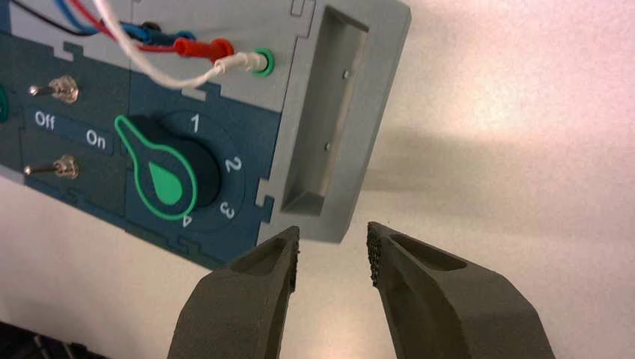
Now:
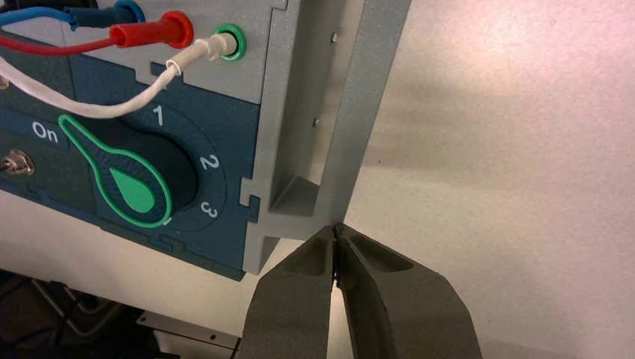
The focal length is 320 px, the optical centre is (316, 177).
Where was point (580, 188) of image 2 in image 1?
[575, 242]
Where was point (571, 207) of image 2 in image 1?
[571, 261]
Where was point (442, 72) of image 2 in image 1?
[439, 143]
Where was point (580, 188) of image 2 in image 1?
[575, 243]
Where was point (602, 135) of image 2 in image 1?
[584, 194]
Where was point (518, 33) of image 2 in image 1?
[497, 112]
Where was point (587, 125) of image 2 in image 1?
[569, 185]
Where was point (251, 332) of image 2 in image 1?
on the gripper
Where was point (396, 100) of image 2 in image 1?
[402, 166]
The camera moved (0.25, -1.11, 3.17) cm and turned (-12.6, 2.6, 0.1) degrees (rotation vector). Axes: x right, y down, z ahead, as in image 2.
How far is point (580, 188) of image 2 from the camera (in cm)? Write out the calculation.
Same point in image 1: (575, 242)
Lens distortion: small
Corrected for the turn = (575, 242) rotated by (12.6, -2.6, -0.1) degrees = (547, 169)
Parallax in x = 547 - 580 = -33 px
Pixels from centre = 547 - 316 = 231 px
Depth = (focal length · move right - pixels from centre · move ahead) / parallax = (320 · 0.25 - 231 · 3.17) / (-33) = (80 - 732.27) / (-33) = -652.27 / (-33) = 19.8 cm
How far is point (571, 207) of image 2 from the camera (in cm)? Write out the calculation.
Same point in image 1: (571, 261)
Lens distortion: small
Corrected for the turn = (571, 261) rotated by (12.6, -2.6, -0.1) degrees = (541, 187)
Parallax in x = 541 - 571 = -30 px
Pixels from centre = 541 - 316 = 225 px
Depth = (focal length · move right - pixels from centre · move ahead) / parallax = (320 · 0.25 - 225 · 3.17) / (-30) = (80 - 713.25) / (-30) = -633.25 / (-30) = 21.1 cm
